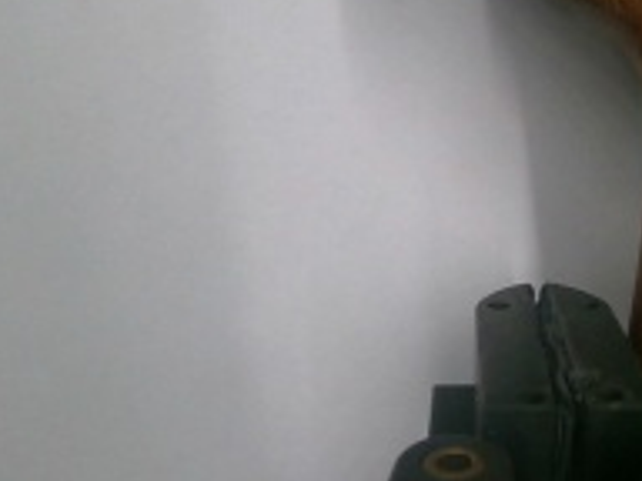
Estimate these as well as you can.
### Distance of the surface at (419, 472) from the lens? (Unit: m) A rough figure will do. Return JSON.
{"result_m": 0.06}

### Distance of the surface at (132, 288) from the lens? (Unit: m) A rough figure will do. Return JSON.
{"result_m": 0.12}

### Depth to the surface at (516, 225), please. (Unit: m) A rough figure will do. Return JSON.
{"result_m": 0.11}

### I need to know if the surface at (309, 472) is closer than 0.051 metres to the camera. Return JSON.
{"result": false}

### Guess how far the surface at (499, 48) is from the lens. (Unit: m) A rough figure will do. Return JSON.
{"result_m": 0.12}

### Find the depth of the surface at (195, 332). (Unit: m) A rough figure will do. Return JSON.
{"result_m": 0.12}

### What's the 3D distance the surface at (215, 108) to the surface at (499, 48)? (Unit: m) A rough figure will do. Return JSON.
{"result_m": 0.05}

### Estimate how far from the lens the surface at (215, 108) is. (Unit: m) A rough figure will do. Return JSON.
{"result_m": 0.12}

